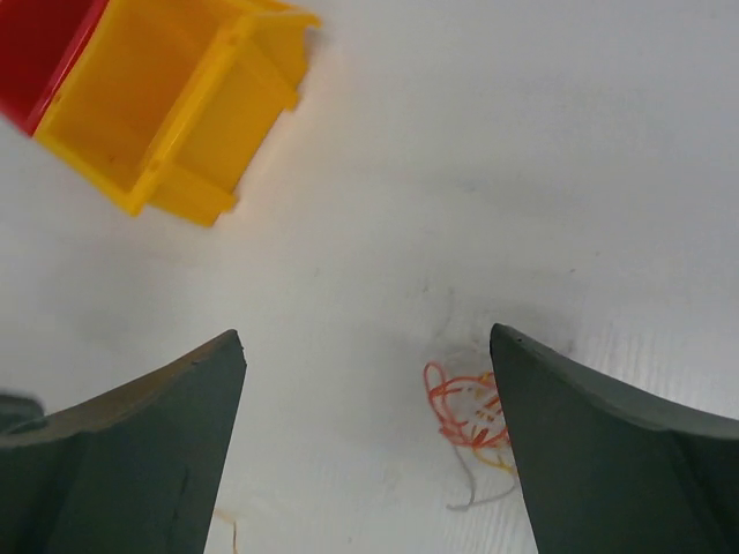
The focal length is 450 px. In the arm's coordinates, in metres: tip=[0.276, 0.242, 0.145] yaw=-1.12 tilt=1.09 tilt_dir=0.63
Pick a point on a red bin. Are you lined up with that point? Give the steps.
Red bin: pixel (44, 34)
Spot straight below the gripper: (442, 348)
Gap right in the image ≈ -0.320 m
Gap up in the image ≈ 0.264 m
Image right, in the arm's axes = (cos(yaw), sin(yaw)) = (cos(-1.12), sin(-1.12)) = (0.436, -0.900)
Image up, in the arm's axes = (-sin(yaw), cos(yaw)) = (0.900, 0.436)
Move = gap right × image right + gap up × image up = -0.320 × (0.436, -0.900) + 0.264 × (0.900, 0.436) = (0.098, 0.403) m
Goal = tip + move = (0.276, 0.242) + (0.098, 0.403) = (0.374, 0.645) m
Distance to move = √(0.098² + 0.403²) = 0.415 m
Lined up (within 0.02 m)? 0.415 ≥ 0.02, so no
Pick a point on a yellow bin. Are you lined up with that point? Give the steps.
Yellow bin: pixel (178, 87)
Spot straight below the gripper: (442, 348)
Gap right in the image ≈ -0.208 m
Gap up in the image ≈ 0.214 m
Image right, in the arm's axes = (cos(yaw), sin(yaw)) = (cos(-1.12), sin(-1.12)) = (0.436, -0.900)
Image up, in the arm's axes = (-sin(yaw), cos(yaw)) = (0.900, 0.436)
Move = gap right × image right + gap up × image up = -0.208 × (0.436, -0.900) + 0.214 × (0.900, 0.436) = (0.102, 0.281) m
Goal = tip + move = (0.276, 0.242) + (0.102, 0.281) = (0.378, 0.523) m
Distance to move = √(0.102² + 0.281²) = 0.299 m
Lined up (within 0.02 m)? 0.299 ≥ 0.02, so no
